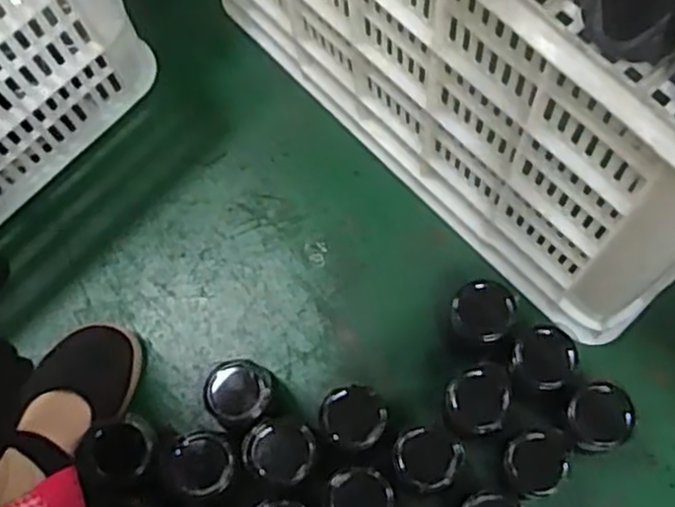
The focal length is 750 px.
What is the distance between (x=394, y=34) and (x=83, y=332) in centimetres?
42.2

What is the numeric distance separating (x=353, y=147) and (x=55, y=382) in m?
0.385

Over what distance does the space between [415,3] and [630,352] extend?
0.401m

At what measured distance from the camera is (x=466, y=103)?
0.606 metres

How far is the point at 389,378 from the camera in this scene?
0.726m

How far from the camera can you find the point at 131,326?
0.795 m

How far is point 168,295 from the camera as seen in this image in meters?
0.804

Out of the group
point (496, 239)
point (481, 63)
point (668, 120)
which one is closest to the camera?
point (668, 120)

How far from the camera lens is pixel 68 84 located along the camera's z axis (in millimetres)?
789

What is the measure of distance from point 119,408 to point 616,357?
486mm

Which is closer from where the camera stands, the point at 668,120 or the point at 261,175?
the point at 668,120

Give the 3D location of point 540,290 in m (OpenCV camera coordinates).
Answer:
(0.203, 0.037, 0.733)

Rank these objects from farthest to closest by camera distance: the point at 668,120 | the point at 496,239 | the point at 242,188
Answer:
the point at 242,188
the point at 496,239
the point at 668,120

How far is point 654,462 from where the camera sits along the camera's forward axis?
691mm

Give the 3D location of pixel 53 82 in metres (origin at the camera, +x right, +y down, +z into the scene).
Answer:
(-0.277, -0.167, 0.773)

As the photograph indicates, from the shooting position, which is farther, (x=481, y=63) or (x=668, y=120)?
(x=481, y=63)

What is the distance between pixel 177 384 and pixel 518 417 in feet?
1.131

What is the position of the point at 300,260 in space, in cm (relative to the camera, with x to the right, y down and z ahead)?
(-3.8, 0.8, 80.3)

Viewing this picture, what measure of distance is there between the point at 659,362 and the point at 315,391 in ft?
1.130

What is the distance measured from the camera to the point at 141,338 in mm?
787

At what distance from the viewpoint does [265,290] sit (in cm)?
79.9

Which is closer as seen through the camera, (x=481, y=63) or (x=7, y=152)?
(x=481, y=63)

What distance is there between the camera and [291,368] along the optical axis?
2.525 ft
